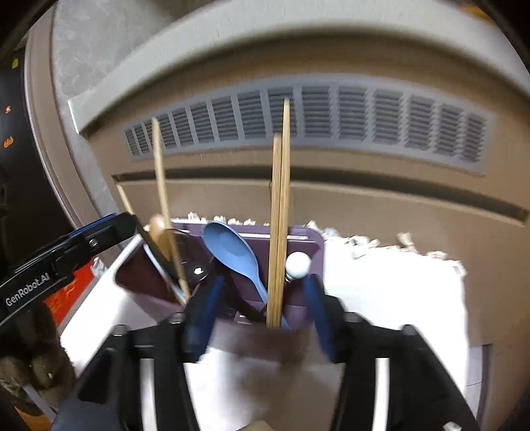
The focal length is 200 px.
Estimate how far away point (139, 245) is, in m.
0.192
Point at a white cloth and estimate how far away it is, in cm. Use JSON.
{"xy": [391, 298], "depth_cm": 19.2}
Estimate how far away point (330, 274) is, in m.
0.237
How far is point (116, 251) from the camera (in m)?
0.506
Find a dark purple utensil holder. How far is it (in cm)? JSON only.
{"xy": [305, 242], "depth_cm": 15.6}
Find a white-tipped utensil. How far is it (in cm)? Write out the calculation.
Location: (297, 264)
Endpoints: (298, 251), (298, 278)
Size in pixels = 278 - 251 = 27 px
True size ~ 1.9 cm
Depth = focal length * true size / size in pixels = 200 * 1.9 / 27 = 14.1 cm
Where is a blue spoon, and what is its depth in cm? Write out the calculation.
Location: (232, 249)
Endpoints: (230, 269), (251, 248)
Size in pixels = sqrt((251 - 230)**2 + (269 - 248)**2) = 30 px
True size ~ 2.6 cm
Depth = focal length * true size / size in pixels = 200 * 2.6 / 30 = 17.3 cm
